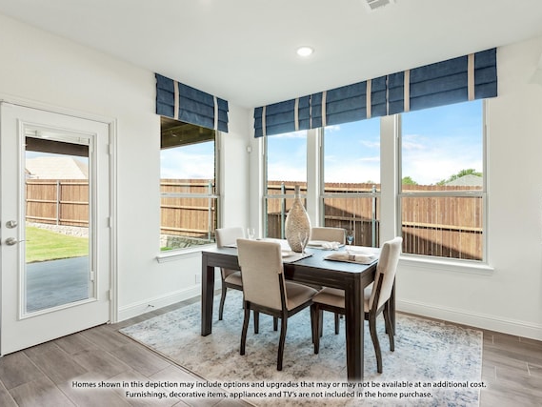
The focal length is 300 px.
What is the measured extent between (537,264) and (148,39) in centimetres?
394

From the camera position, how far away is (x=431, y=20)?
7.67 feet

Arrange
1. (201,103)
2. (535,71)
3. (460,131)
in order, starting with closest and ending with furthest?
(535,71) < (460,131) < (201,103)

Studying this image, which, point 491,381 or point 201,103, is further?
point 201,103

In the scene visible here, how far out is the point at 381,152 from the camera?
349 centimetres

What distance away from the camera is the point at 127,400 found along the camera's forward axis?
74.6 inches

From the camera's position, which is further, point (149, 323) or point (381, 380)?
point (149, 323)

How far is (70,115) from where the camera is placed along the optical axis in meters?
2.76

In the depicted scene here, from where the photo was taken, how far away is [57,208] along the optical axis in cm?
275

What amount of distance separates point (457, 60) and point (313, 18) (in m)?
1.59

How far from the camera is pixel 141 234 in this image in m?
3.33

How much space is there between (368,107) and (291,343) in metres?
2.65

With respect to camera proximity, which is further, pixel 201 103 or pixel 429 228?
pixel 201 103

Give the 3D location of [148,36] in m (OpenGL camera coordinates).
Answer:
(-1.06, 1.44, -2.66)

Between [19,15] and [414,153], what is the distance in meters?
3.78

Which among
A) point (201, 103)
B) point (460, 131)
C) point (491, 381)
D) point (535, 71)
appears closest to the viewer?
point (491, 381)

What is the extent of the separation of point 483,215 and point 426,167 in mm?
734

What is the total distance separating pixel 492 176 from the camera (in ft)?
9.19

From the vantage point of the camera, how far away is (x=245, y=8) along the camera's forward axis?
224 centimetres

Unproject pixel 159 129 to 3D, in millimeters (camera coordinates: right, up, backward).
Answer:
(-1268, 848, -3505)

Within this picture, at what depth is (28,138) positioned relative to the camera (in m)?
2.56

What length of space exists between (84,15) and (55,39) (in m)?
0.51

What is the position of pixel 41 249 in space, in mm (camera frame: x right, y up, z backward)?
(-1949, -389, -2639)
